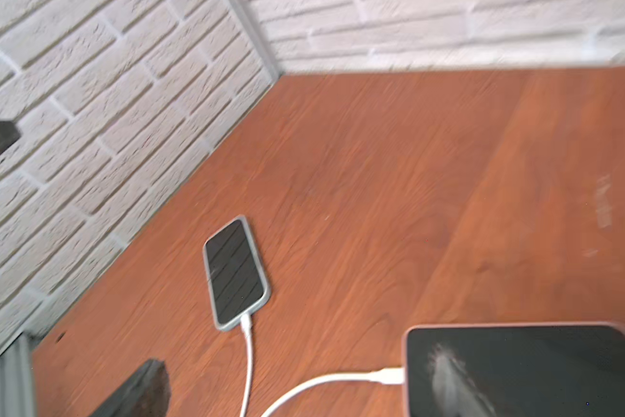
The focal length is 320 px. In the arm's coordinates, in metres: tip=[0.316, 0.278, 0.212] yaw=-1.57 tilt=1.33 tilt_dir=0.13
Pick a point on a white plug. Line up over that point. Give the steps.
White plug: at (388, 376)
Where the gripper would land: below the picture
Offset right in the picture ≈ -0.022 m
Offset up in the picture ≈ 0.068 m
Picture right, in the arm's axes = (cos(yaw), sin(yaw)) = (cos(-1.57), sin(-1.57)) = (0.001, -1.000)
Picture up, in the arm's axes = (-sin(yaw), cos(yaw)) = (1.000, 0.001)
Move = offset right × picture right + offset up × picture up = -0.022 × (0.001, -1.000) + 0.068 × (1.000, 0.001) = (0.068, 0.022) m
Goal = tip + move = (0.316, 0.278) + (0.068, 0.022) = (0.384, 0.300) m
Length of the move = √(0.068² + 0.022²) = 0.071 m
Already lined up (within 0.02 m)? 0.071 ≥ 0.02, so no
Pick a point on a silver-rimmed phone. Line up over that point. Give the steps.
Silver-rimmed phone: at (236, 271)
Where the gripper would land: below the picture
Offset right in the picture ≈ -0.198 m
Offset up in the picture ≈ 0.214 m
Picture right, in the arm's axes = (cos(yaw), sin(yaw)) = (cos(-1.57), sin(-1.57)) = (0.001, -1.000)
Picture up, in the arm's axes = (-sin(yaw), cos(yaw)) = (1.000, 0.001)
Move = offset right × picture right + offset up × picture up = -0.198 × (0.001, -1.000) + 0.214 × (1.000, 0.001) = (0.214, 0.198) m
Goal = tip + move = (0.316, 0.278) + (0.214, 0.198) = (0.530, 0.476) m
Length of the move = √(0.214² + 0.198²) = 0.292 m
Already lined up (within 0.02 m)? 0.292 ≥ 0.02, so no
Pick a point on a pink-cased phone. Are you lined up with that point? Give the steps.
Pink-cased phone: at (558, 384)
Where the gripper would land: below the picture
Offset right in the picture ≈ 0.092 m
Offset up in the picture ≈ 0.045 m
Picture right, in the arm's axes = (cos(yaw), sin(yaw)) = (cos(-1.57), sin(-1.57)) = (0.001, -1.000)
Picture up, in the arm's axes = (-sin(yaw), cos(yaw)) = (1.000, 0.001)
Move = offset right × picture right + offset up × picture up = 0.092 × (0.001, -1.000) + 0.045 × (1.000, 0.001) = (0.045, -0.092) m
Goal = tip + move = (0.316, 0.278) + (0.045, -0.092) = (0.361, 0.186) m
Length of the move = √(0.045² + (-0.092)²) = 0.102 m
Lined up (within 0.02 m)? 0.102 ≥ 0.02, so no
